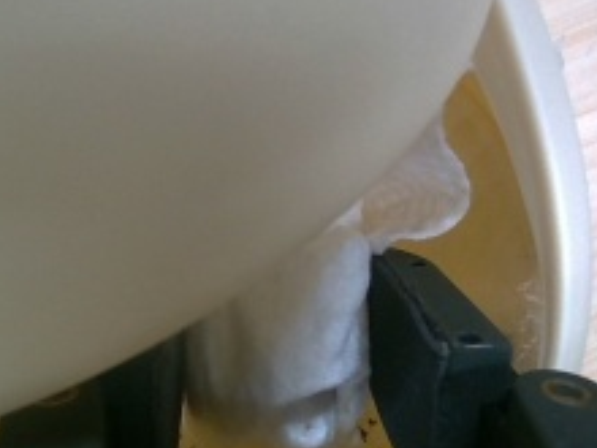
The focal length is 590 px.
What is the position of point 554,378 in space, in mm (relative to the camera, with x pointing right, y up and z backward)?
(31, -19, -77)

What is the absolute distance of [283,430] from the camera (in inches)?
3.41

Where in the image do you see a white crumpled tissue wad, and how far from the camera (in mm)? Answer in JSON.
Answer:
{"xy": [283, 340], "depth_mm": 87}

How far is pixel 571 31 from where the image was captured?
0.30 metres

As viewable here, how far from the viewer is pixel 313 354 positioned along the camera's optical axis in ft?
0.28

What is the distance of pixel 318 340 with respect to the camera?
0.09 meters

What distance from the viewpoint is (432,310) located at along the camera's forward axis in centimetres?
8.2

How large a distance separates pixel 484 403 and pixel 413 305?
0.02 m

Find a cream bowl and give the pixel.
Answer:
(557, 191)

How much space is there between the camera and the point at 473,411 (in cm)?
7.6

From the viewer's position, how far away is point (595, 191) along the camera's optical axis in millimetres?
266

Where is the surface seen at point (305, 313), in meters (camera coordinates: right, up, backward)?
(0.001, -0.013, -0.088)

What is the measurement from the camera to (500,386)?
76 millimetres
